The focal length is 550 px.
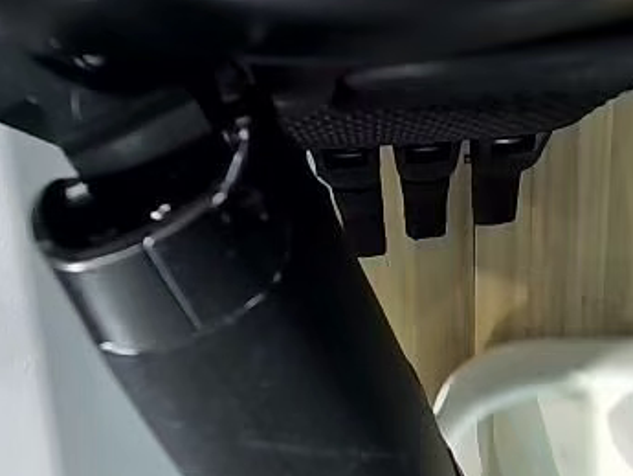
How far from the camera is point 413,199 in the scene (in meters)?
0.157

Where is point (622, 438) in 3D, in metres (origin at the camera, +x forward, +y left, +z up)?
(0.148, -0.087, -0.056)

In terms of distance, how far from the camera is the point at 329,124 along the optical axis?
0.071m

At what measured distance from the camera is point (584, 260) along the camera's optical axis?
193 mm

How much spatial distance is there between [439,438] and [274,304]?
0.033m

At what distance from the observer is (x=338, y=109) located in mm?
66

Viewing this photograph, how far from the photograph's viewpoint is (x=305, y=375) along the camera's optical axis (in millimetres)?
57

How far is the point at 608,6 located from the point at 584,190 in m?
0.157

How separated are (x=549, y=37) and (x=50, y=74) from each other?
0.048m

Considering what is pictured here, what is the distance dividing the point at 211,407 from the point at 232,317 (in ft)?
0.036

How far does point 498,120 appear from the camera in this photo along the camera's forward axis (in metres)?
0.075

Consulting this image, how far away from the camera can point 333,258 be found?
2.35 inches

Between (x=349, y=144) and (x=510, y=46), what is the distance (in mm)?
30

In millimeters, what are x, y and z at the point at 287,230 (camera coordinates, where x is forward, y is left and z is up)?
(55, 3, 1)

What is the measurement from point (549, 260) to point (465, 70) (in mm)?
172

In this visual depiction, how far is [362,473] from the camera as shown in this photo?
2.46 inches

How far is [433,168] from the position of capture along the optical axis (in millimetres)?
130

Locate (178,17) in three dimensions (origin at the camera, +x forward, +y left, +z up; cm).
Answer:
(5.0, 1.2, 1.9)
